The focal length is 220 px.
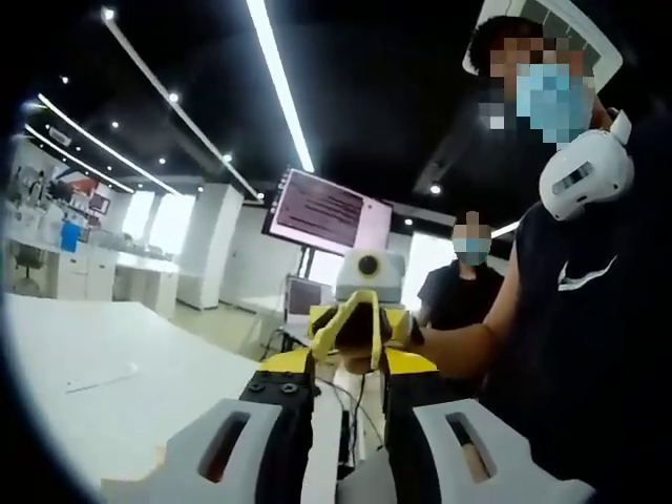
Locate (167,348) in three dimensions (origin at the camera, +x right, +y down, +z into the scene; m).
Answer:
(-0.662, 0.346, 0.573)

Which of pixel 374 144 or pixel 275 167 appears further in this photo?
pixel 275 167

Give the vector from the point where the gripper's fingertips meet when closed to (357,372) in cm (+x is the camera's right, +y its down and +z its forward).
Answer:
(1.6, 7.5, 9.1)

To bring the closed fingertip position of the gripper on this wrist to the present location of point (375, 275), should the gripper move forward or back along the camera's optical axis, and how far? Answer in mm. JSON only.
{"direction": "forward", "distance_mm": 126}

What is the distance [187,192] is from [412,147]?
503.1 cm

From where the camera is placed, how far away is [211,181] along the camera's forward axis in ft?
13.393

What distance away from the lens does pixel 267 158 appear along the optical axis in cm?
323.5

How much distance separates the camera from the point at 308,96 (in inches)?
76.98

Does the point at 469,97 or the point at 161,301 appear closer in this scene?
the point at 469,97

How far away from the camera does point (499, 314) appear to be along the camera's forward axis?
0.334 m

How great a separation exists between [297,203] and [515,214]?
4.093 m

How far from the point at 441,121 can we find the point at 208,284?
183.01 inches

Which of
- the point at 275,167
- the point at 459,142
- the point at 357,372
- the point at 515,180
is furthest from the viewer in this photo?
the point at 275,167

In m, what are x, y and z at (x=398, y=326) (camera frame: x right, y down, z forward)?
(0.035, 0.046, 0.138)

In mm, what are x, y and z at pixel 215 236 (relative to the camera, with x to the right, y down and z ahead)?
(-2541, -360, 3823)

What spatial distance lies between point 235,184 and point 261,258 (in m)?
1.767

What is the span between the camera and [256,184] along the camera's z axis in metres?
4.156

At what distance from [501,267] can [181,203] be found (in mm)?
7949

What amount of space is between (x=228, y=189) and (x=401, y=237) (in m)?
3.796

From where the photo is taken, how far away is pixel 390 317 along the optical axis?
0.145m

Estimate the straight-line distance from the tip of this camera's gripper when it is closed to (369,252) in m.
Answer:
0.147

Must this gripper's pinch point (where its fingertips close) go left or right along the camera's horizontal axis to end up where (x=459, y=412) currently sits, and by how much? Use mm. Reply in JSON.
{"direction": "right", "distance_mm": 39}

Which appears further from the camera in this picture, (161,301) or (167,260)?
(167,260)

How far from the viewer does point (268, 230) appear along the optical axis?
0.883 m

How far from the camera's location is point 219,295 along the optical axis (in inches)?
179.09

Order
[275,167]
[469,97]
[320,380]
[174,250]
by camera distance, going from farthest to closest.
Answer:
[174,250] → [275,167] → [469,97] → [320,380]

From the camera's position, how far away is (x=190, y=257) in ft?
12.027
